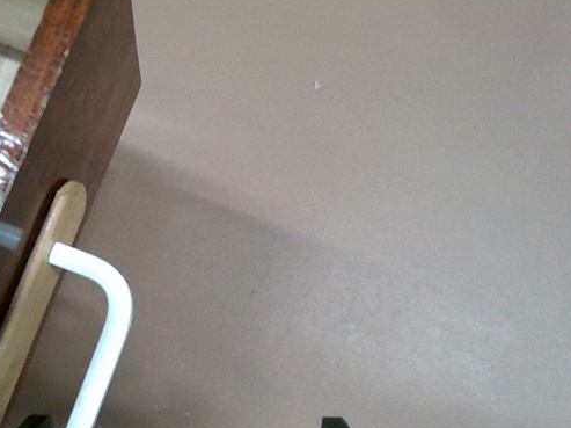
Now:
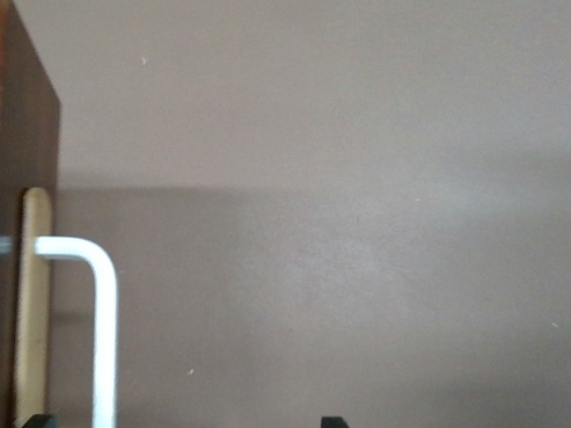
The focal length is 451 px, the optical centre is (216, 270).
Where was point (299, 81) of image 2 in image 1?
[473, 164]
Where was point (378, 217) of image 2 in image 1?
[509, 343]
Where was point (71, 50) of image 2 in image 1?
[241, 45]
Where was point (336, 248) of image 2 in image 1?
[453, 361]
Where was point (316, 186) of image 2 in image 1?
[454, 285]
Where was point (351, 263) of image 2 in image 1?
[464, 383]
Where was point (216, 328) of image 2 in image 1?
[295, 402]
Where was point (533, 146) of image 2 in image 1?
out of view
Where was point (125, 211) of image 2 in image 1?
[242, 240]
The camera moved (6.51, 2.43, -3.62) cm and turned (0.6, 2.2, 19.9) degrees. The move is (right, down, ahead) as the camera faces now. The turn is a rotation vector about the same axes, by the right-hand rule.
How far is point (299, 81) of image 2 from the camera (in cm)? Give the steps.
Match in image 1: (473, 164)
Lens distortion: small
Without the rotation = (473, 164) rotated by (-0.6, -2.2, -19.9) degrees = (401, 94)
Shift in x = 401 - 299 = 102 px
Pixels from centre = 401 - 216 = 185 px
Depth = (focal length * move right - pixels from centre * move ahead) / shift = (451 * 6.51 - 185 * (-3.62)) / 102 = (2936.01 - (-669.7)) / 102 = 3605.71 / 102 = 35.4 cm
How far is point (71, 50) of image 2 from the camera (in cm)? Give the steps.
Match in image 1: (241, 45)
Lens distortion: small
Without the rotation = (241, 45) rotated by (-0.6, -2.2, -19.9) degrees = (147, 58)
Shift in x = 147 - 71 = 76 px
Pixels from centre = 147 - 216 = -69 px
Depth = (focal length * move right - pixels from centre * move ahead) / shift = (451 * 6.51 - (-69) * (-3.62)) / 76 = (2936.01 - 249.78) / 76 = 2686.23 / 76 = 35.3 cm
